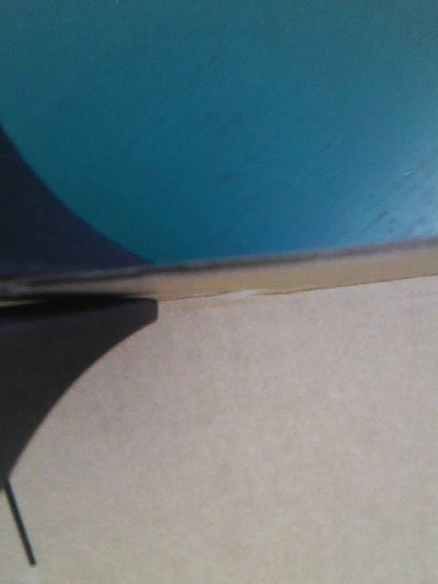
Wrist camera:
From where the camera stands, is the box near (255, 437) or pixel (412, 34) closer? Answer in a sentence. The nearer to the camera, of the box near (255, 437) and pixel (412, 34), is the box near (255, 437).
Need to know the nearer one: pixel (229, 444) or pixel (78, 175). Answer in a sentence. Of pixel (229, 444) and pixel (78, 175), the camera is closer to pixel (229, 444).
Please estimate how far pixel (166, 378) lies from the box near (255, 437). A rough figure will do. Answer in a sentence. A straight line from pixel (166, 378) to the box near (255, 437) would be 6 centimetres long.
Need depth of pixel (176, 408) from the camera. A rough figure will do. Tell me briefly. Pixel (176, 408) lies at roughly 24 centimetres from the camera.
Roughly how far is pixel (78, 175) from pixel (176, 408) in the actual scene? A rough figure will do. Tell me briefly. From pixel (78, 175) to pixel (176, 408) it is 15 centimetres.
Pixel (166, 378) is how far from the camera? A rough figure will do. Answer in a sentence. Relative to the camera, pixel (166, 378) sits at a depth of 24 centimetres.
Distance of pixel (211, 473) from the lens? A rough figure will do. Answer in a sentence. Seen from the camera, pixel (211, 473) lies at a depth of 23 centimetres.
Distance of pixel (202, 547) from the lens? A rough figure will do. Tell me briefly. Pixel (202, 547) is at a depth of 22 centimetres.
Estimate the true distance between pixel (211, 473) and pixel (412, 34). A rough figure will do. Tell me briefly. Pixel (211, 473) and pixel (412, 34) are 27 centimetres apart.
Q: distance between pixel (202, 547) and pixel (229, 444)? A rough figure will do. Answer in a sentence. Measured in 3D, the distance from pixel (202, 547) to pixel (229, 444) is 5 centimetres.
